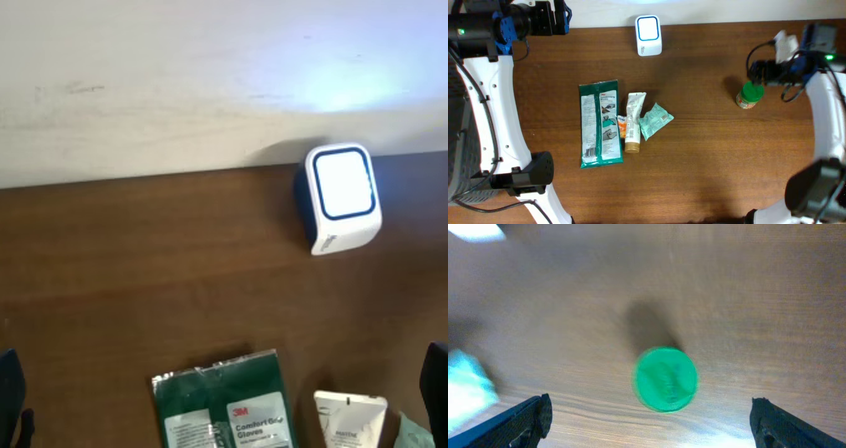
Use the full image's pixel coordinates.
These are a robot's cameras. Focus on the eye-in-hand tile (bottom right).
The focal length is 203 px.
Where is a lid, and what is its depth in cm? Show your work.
Pixel: (666, 379)
Edge pixels: (632, 379), (699, 379)
Size in pixels = 699 − 632 = 67 px
Actual size ≈ 6.7 cm
Distance from the camera = focal length × actual size ÷ size in pixels = 203 × 6.7 ÷ 67 = 20.3 cm
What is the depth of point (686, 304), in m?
0.291
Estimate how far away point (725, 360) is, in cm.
27.8
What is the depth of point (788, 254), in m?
0.282
